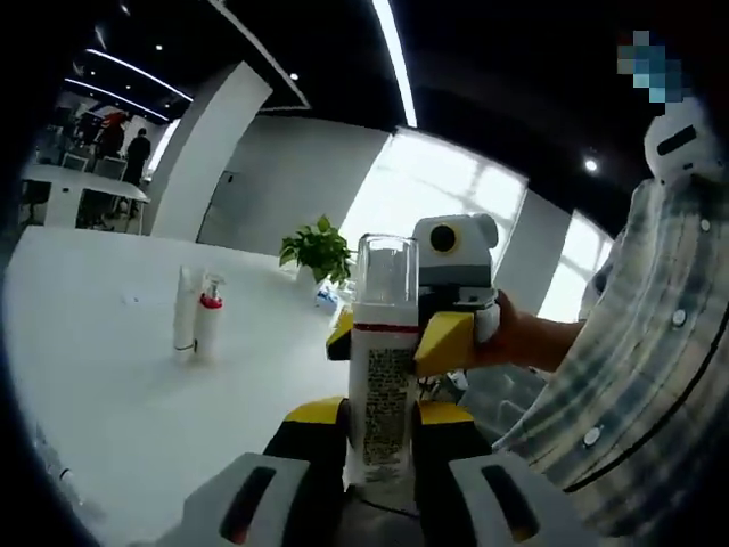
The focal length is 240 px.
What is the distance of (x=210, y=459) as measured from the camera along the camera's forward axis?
0.634 feet

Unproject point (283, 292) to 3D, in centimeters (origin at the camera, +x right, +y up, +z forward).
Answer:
(-40.4, -1.8, 99.5)

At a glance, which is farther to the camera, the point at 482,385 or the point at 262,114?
the point at 262,114

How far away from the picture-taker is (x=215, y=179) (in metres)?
2.211

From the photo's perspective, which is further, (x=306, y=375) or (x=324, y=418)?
(x=306, y=375)

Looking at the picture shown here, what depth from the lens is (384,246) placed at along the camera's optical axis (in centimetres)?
10.6

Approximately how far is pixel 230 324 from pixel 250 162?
3334 millimetres

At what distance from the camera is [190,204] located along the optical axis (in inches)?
80.81

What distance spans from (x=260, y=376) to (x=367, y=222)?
93.36 inches

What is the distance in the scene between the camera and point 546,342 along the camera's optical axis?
23.8cm

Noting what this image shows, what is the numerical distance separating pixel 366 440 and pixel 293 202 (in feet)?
9.983

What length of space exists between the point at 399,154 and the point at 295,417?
2.969 meters

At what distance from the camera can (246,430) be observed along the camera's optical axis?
0.923 feet

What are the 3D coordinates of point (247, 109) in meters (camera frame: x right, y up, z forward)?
(-1.527, 2.126, 1.970)

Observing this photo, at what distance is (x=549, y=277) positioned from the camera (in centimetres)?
220.6

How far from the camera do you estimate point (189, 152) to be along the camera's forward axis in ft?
5.446

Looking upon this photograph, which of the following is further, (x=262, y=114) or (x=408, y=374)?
(x=262, y=114)
